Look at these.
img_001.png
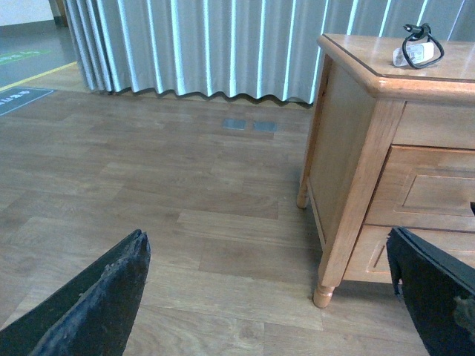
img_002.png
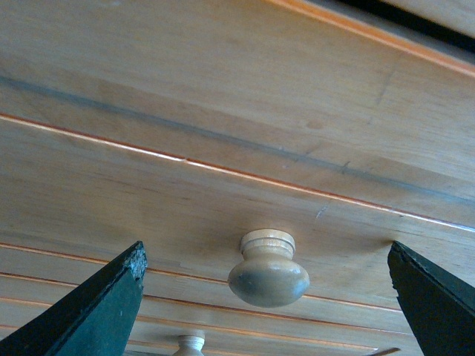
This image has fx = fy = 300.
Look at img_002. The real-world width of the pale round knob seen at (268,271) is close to 2.2cm.
